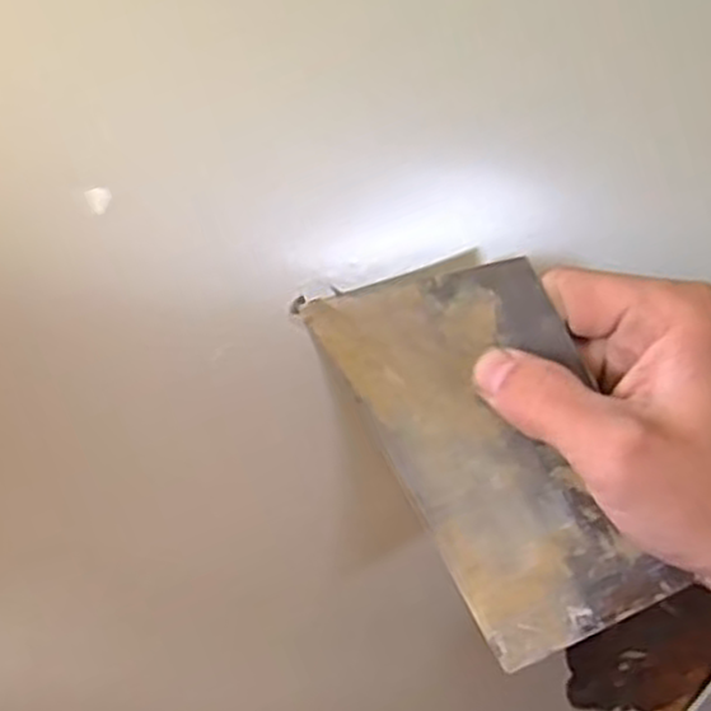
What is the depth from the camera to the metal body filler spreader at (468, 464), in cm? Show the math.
Opposite edges: (405, 273), (599, 632)
Physical span across the view ≈ 13.9 cm
Span in pixels = sqrt((599 - 405)^2 + (632 - 273)^2) = 408 px
Focal length ≈ 890 px
Depth = focal length * physical span / span in pixels = 890 * 13.9 / 408 = 30.3 cm
